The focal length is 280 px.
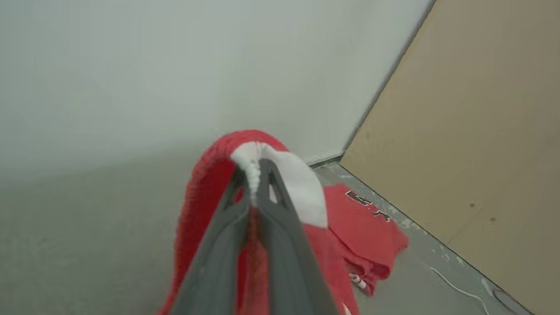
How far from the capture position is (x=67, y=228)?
282mm

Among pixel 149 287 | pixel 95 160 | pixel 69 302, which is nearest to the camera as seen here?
pixel 69 302

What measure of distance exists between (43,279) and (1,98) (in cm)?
29.7

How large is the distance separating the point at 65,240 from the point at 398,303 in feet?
1.526

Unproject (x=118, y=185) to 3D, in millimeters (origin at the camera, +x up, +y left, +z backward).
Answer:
(-40, 236, -373)

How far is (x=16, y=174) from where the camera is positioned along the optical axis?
1.341ft

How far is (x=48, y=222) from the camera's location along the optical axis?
0.278 meters

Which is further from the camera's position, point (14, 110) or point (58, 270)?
point (14, 110)

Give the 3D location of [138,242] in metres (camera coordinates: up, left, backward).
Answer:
(-0.101, 0.168, -0.305)

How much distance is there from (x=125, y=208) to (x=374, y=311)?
37.0cm

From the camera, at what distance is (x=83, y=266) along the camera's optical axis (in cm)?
25.2

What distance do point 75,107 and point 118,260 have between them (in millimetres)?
289

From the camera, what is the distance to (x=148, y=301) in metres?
0.252

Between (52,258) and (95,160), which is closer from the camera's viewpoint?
(52,258)

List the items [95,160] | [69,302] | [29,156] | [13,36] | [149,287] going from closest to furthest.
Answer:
[69,302] < [149,287] < [13,36] < [29,156] < [95,160]

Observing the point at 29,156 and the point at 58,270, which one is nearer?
the point at 58,270

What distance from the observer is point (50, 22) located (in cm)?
33.1

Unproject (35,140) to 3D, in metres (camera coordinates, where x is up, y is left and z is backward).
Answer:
(0.030, 0.407, -0.404)

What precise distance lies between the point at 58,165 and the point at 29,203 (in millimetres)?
194

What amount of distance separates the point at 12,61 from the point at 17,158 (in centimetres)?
16.6

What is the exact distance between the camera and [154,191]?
0.388 meters

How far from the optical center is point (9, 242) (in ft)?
0.789

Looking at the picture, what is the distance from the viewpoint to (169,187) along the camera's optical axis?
41.0cm
